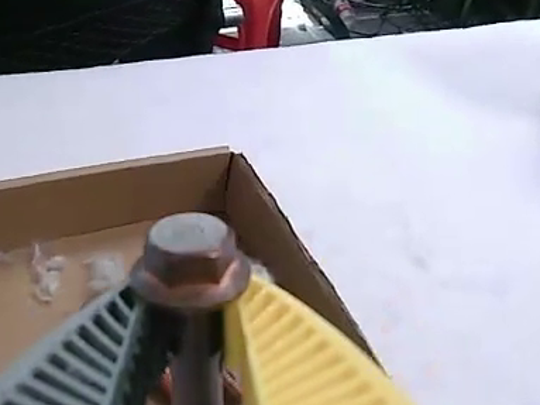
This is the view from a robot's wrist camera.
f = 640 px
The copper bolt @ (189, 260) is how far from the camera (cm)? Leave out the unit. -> 11.3
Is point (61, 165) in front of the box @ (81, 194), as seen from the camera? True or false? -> False.
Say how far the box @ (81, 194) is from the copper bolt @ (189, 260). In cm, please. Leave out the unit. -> 22.3
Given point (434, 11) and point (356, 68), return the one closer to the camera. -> point (356, 68)
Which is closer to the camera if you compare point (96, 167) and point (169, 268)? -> point (169, 268)
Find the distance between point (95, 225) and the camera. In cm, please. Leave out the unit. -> 33.4
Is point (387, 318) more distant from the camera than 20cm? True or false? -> True.
